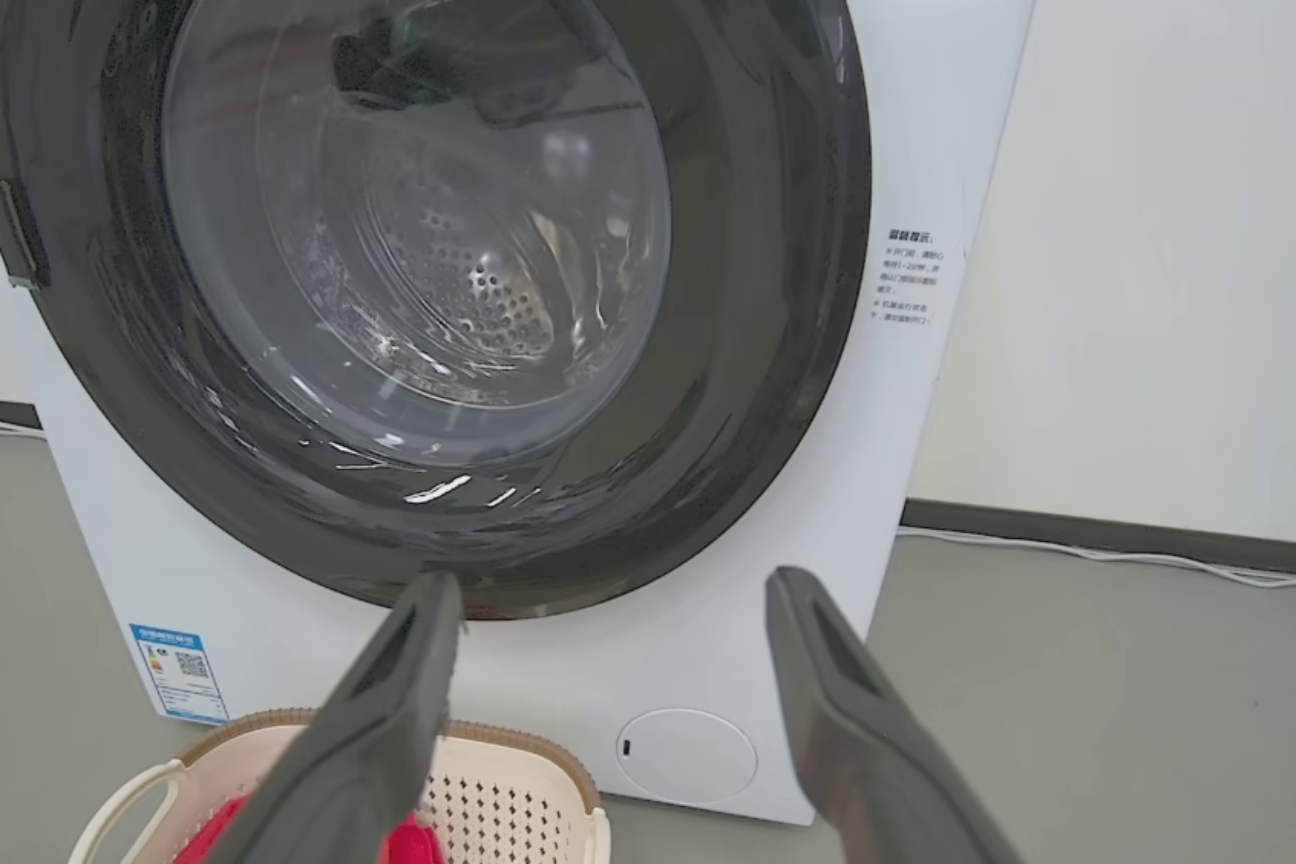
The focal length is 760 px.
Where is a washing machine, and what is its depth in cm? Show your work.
Pixel: (481, 193)
Edge pixels: (26, 367), (939, 367)
Span in the image = 939 - 26 = 913 px
Physical span: about 57.1 cm
Depth = focal length * physical span / span in the image = 760 * 57.1 / 913 = 47.5 cm
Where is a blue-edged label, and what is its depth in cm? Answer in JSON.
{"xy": [175, 653], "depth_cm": 62.9}
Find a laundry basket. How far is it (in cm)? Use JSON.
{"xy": [509, 803], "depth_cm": 52.5}
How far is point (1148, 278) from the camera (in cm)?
73.5
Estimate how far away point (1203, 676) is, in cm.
73.7
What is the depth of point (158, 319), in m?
0.46
